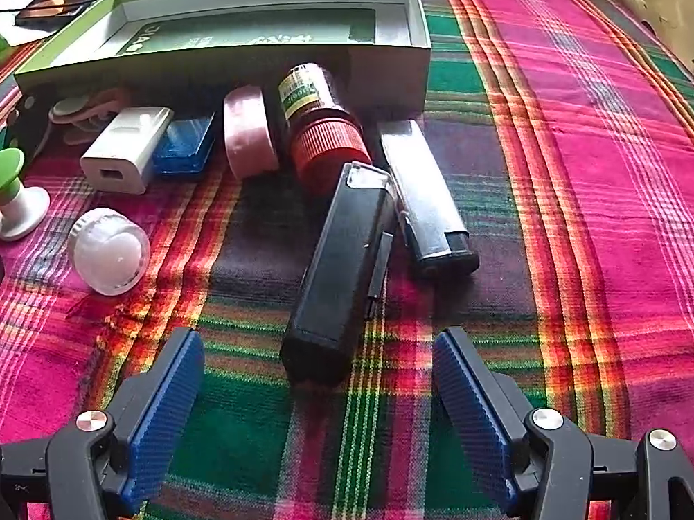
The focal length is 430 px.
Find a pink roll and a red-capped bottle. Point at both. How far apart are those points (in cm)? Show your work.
Pink roll: at (250, 133), depth ≈ 16.4 cm
Red-capped bottle: at (318, 122), depth ≈ 15.4 cm
Difference across the image ≈ 2.7 cm
Depth difference = 16.4 - 15.4 = 1.0 cm
Distance = √(difference across the image² + depth difference²) = √(2.7² + 1.0²) = 2.9 cm
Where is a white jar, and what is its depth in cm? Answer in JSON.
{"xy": [110, 250], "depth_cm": 13.2}
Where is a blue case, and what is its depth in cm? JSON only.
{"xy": [184, 148], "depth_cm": 17.2}
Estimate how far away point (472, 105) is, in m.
0.204
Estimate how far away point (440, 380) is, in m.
0.108
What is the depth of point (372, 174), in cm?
13.8
